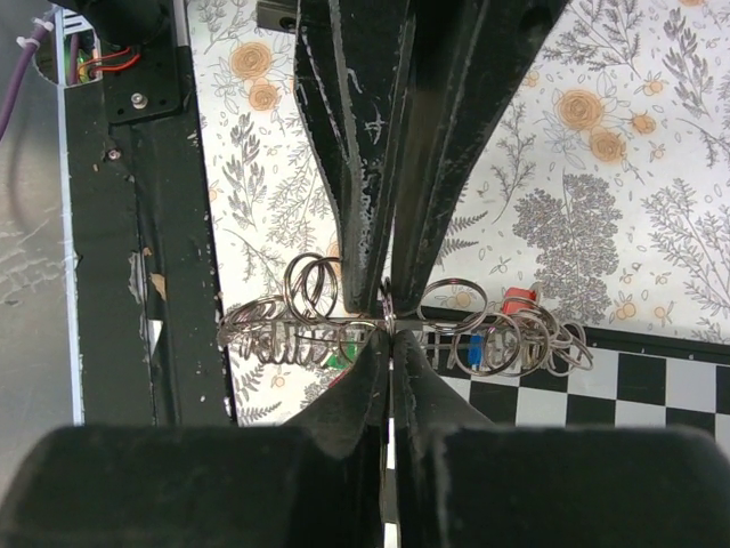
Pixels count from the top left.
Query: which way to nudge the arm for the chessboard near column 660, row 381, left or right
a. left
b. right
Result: b.
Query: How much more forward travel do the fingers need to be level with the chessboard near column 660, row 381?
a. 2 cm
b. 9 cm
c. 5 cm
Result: b.
